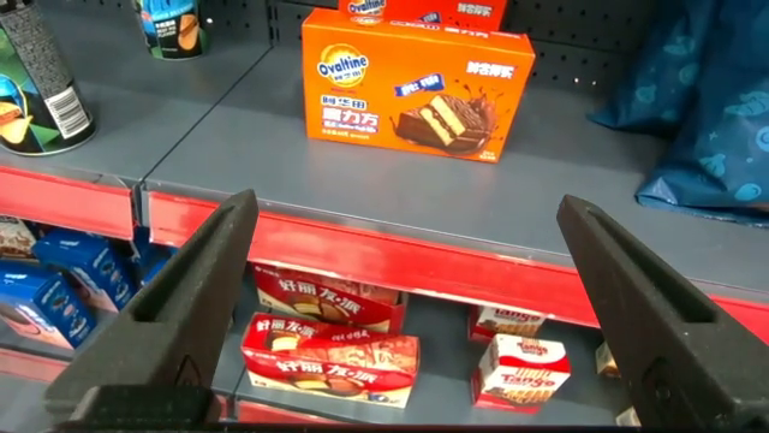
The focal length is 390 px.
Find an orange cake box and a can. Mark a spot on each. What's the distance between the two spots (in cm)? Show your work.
Orange cake box: at (415, 84), depth ≈ 31.1 cm
Can: at (164, 29), depth ≈ 42.3 cm
Difference across the image ≈ 28.2 cm
Depth difference = 42.3 - 31.1 = 11.2 cm
Distance = √(difference across the image² + depth difference²) = √(28.2² + 11.2²) = 30.3 cm
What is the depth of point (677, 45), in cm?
38.1
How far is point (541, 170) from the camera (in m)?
0.36
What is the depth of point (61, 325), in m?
0.58
